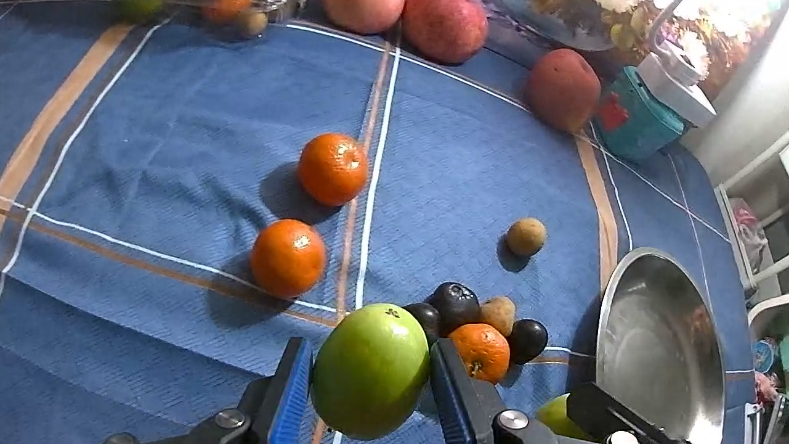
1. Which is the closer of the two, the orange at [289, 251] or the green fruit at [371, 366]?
The green fruit.
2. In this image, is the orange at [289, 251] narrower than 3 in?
Yes.
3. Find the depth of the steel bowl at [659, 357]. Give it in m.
About 0.249 m.
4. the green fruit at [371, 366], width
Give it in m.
About 0.032 m.
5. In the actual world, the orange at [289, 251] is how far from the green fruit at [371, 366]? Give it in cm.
About 7.9 cm.
